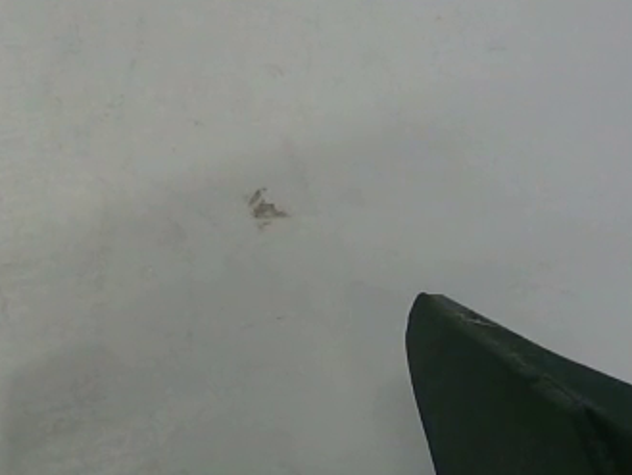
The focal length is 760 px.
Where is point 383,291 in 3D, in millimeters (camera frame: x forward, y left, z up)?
(219, -18, -15)

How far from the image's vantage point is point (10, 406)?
0.601 ft

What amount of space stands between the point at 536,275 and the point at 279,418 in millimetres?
88

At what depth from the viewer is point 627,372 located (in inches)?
8.88

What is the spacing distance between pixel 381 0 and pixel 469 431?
0.577 feet

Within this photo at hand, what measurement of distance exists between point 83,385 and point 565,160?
162 millimetres

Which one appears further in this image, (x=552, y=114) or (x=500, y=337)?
(x=552, y=114)

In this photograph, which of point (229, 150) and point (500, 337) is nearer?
point (500, 337)

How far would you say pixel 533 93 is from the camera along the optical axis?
0.258 metres

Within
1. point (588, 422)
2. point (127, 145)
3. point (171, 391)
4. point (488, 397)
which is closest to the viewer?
point (588, 422)

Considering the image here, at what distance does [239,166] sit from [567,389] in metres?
0.140

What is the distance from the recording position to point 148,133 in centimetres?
22.2

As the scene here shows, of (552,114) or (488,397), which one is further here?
(552,114)

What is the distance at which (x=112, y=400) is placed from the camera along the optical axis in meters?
0.190

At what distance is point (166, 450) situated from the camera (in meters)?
0.188

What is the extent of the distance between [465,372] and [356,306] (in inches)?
3.55

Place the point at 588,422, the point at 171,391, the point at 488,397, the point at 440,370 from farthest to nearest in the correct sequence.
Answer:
the point at 171,391 > the point at 440,370 > the point at 488,397 > the point at 588,422

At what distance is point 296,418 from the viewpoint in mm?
199

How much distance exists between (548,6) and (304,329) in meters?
0.150

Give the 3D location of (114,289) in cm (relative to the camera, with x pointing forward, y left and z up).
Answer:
(20.1, 5.5, -1.4)

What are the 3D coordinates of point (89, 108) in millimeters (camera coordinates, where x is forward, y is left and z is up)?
(221, 68, 39)

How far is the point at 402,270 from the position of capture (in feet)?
0.731

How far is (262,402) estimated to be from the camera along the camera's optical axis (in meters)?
0.199
